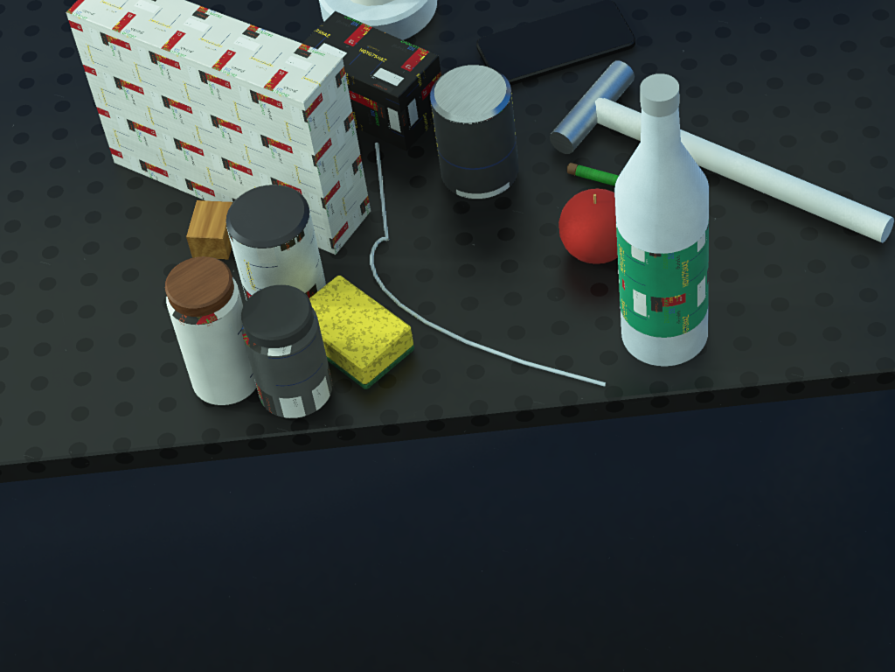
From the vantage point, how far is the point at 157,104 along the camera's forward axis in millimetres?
1882

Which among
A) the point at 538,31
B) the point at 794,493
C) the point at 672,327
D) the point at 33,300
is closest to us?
the point at 672,327

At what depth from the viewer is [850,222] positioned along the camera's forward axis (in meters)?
1.85

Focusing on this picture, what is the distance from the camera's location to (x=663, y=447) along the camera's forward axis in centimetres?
254.8

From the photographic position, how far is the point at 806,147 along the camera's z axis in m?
1.93

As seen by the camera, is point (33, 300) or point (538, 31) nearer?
point (33, 300)

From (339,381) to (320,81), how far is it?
263 mm

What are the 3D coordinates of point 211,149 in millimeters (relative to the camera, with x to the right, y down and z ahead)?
(-216, -171, 1888)

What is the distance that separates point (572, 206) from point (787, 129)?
0.25m

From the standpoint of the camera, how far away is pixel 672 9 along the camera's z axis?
6.782 ft

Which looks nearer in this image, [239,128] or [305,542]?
[239,128]

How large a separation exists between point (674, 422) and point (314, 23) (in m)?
0.76

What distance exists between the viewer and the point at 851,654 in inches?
92.33

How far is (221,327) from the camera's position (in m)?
1.72

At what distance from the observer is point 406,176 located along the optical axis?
1959 millimetres

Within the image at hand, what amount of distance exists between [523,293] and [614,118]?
0.21m

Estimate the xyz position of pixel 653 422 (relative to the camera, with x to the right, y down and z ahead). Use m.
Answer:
(0.258, 0.108, 2.574)
